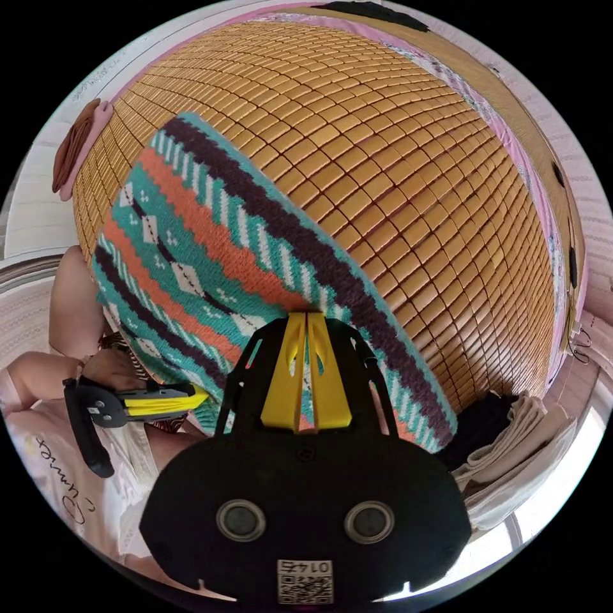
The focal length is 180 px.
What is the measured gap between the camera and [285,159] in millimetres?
157

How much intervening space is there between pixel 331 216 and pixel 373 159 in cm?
9.1

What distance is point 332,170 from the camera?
0.160 m

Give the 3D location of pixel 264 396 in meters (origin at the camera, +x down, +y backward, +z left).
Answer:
(0.034, -0.067, 0.018)

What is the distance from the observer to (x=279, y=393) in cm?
6.9

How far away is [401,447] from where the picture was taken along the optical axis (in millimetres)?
43

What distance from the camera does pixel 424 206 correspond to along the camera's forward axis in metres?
0.162

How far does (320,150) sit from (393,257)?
0.148 meters

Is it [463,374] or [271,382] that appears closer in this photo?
[271,382]

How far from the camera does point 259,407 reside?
0.063 m

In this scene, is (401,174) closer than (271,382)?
No

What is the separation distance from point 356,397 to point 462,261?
9.00 inches

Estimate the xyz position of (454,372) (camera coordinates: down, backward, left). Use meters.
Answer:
(0.090, -0.206, -0.218)

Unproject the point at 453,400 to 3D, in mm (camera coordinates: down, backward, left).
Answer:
(146, -218, -242)

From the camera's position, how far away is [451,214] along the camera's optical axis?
0.528 feet

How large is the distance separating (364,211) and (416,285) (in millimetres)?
101

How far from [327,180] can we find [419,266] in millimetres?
141

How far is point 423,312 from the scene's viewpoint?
19.0cm

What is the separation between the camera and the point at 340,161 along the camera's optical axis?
0.156 m

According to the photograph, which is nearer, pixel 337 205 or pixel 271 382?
pixel 271 382

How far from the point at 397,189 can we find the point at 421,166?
5.5cm
